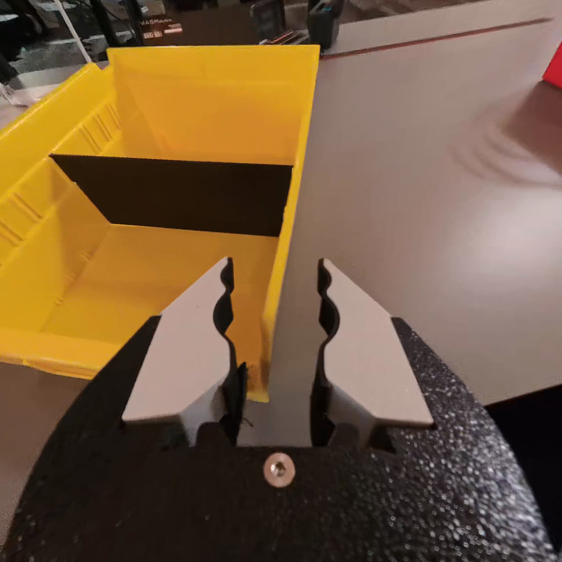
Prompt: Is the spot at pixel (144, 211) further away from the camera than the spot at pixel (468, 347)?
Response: yes

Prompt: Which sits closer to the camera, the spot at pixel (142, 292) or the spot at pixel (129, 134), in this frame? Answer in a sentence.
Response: Between the spot at pixel (142, 292) and the spot at pixel (129, 134), the one closer to the camera is the spot at pixel (142, 292).

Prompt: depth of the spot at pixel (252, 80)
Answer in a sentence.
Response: The spot at pixel (252, 80) lies at roughly 27.1 cm from the camera.

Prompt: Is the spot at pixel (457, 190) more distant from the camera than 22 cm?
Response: yes

